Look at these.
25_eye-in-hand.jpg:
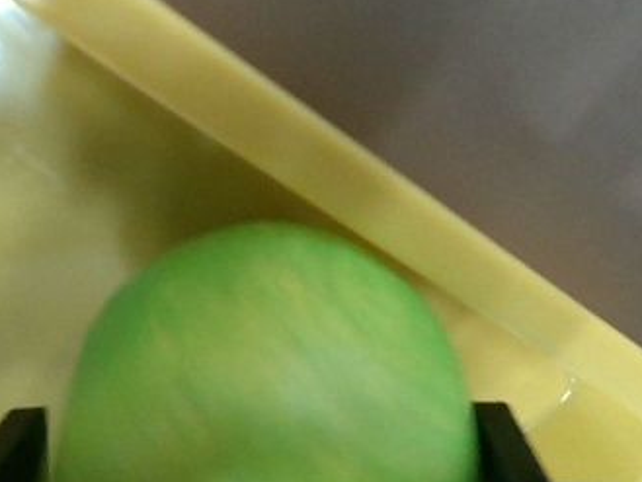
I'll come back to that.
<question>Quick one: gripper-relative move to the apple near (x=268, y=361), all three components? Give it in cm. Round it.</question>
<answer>right: 0 / up: 3 / back: 4</answer>
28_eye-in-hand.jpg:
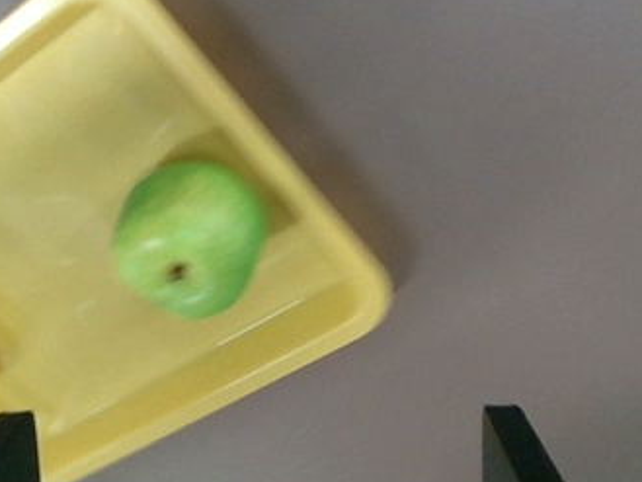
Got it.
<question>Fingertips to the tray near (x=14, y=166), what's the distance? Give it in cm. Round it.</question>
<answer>31</answer>
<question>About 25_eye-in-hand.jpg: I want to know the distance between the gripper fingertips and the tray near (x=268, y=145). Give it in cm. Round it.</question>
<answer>7</answer>
